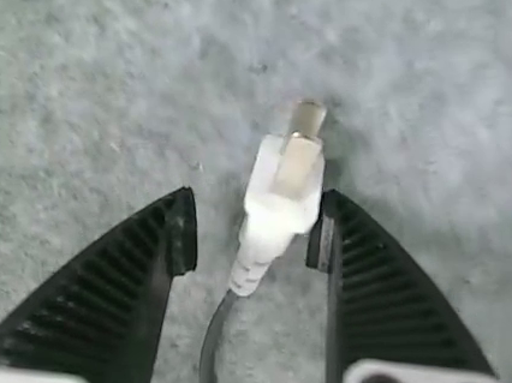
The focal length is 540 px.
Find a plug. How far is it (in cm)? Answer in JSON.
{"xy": [281, 203], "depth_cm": 10.7}
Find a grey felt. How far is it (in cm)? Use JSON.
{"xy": [87, 15], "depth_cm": 11.9}
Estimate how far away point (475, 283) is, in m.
0.13
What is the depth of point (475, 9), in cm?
10.1
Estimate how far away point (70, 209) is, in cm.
14.4
